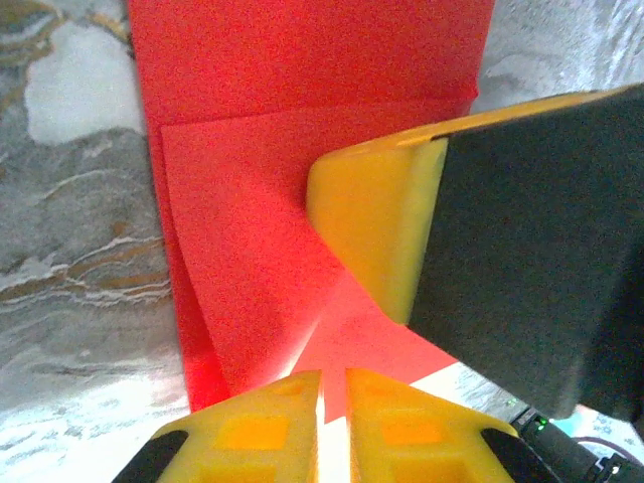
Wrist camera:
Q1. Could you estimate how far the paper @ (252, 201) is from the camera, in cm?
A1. about 9.0 centimetres

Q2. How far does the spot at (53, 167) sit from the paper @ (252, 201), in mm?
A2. about 38 millimetres

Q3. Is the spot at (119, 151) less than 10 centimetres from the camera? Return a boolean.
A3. true

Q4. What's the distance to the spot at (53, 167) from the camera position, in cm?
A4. about 6.4 centimetres

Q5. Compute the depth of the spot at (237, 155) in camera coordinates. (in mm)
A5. about 83 millimetres

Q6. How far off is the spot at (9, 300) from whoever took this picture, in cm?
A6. about 6.8 centimetres

